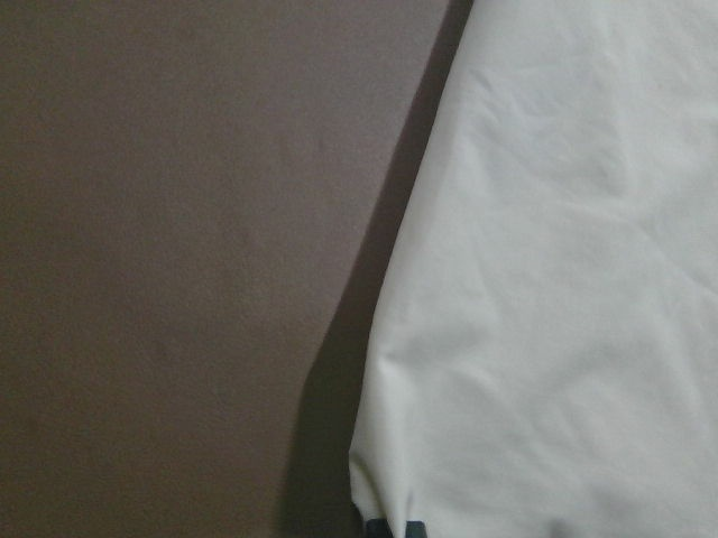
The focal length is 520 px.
I want to know how far the surface at <327, 464> is from the camera. In centimeters, please.

Roughly 15.1 centimetres.

Distance from the surface at <365, 491> to the surface at <342, 50>? In centimeters, please.

Just about 13.2 centimetres.

I need to know: is the surface at <342, 50> nearer the camera than the surface at <184, 113> is? Reply YES or NO.

NO

